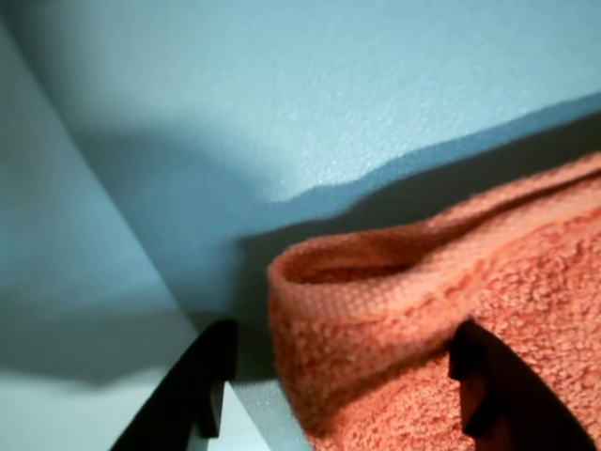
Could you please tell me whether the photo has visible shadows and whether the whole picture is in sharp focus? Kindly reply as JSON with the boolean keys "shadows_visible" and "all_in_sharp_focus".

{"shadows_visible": true, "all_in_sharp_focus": false}

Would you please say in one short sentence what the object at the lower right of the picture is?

It is an orange terry cloth, such as a towel, with a woven edge.

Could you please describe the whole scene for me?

A folded orange terry cloth lies over a smooth blue-green surface, with two dark gripper fingers reaching in from the bottom edge. Shadows fall across the surface beside the cloth, and a paler area fills the lower left.

Depth to the spot at pixel (175, 233), please. Roughly is fine. Tell me briefly.

Depth: 123 millimetres.

Say the depth of the point near (282, 104). Roughly is fine. Tell me briefly.

110 millimetres, roughly.

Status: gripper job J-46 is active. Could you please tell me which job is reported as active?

Job J-46.

Please report the distance between the lens and the spot at pixel (436, 44). Roughly is fine. Tell me briefly.

Maybe 106 millimetres.

